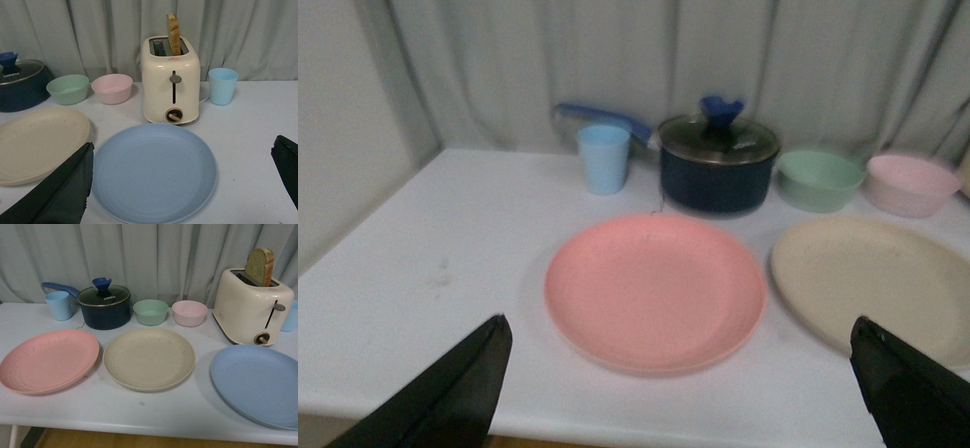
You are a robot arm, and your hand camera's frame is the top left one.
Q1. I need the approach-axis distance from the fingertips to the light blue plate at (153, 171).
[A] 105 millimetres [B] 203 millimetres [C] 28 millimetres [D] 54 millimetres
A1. [B]

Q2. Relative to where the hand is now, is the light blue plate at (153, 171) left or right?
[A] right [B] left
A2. [B]

